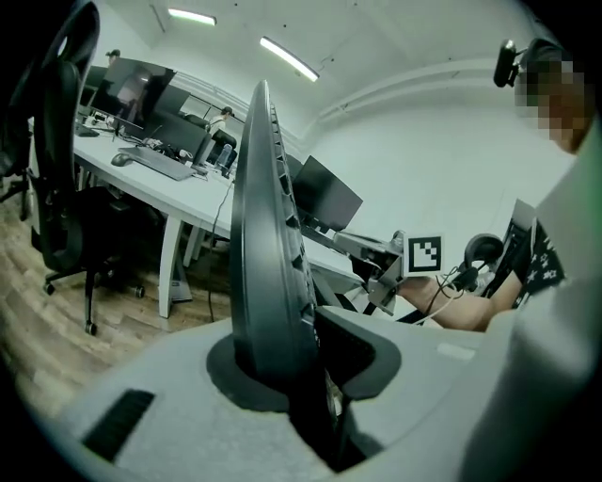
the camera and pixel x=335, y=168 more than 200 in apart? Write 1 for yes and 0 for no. 0
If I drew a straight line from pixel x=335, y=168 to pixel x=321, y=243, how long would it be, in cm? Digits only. 165.7
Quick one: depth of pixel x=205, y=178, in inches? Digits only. 28.2
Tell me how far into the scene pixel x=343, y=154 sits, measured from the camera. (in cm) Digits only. 207.6
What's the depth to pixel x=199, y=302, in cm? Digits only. 85.0
